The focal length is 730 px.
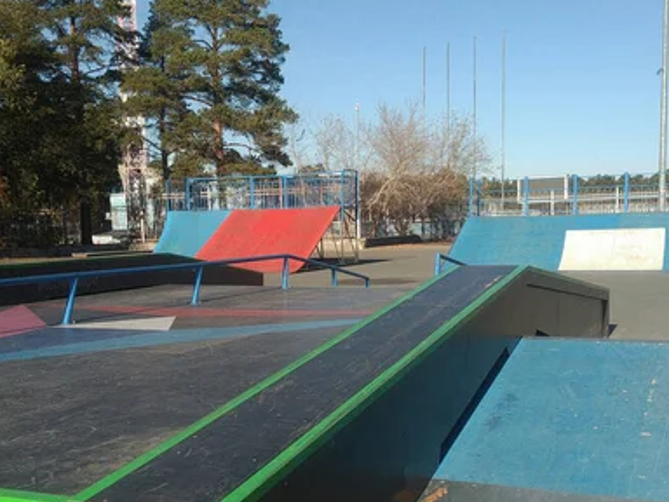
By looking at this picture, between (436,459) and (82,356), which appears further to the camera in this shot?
(82,356)

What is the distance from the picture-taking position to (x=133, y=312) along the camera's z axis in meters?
8.40

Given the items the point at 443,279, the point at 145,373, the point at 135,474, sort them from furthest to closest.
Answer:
the point at 443,279 → the point at 145,373 → the point at 135,474

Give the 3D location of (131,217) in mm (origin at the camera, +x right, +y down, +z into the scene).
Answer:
(-11323, -1905, 39785)

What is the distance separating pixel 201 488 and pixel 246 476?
18 cm

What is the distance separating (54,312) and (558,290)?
18.9 ft

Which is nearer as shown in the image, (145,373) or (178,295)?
(145,373)

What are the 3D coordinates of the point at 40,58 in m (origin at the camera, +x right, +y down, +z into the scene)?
(-14.99, -9.86, 36.12)

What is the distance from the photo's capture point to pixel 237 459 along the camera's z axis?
2.87m

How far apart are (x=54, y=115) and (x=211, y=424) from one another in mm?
36957

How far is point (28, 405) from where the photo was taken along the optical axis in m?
4.18

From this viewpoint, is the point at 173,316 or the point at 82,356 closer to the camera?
the point at 82,356

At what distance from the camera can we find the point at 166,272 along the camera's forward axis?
1199 centimetres

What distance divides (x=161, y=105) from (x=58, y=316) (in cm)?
3159

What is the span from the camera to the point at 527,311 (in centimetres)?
689

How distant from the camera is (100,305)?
912cm

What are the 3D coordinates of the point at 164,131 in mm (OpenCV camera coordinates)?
(-9364, -6583, 39528)

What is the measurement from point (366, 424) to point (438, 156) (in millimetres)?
40068

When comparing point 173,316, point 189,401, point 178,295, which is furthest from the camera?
point 178,295

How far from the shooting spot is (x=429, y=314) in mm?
5235

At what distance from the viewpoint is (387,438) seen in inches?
151

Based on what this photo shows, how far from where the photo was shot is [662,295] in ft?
49.6

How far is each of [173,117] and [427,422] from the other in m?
37.3
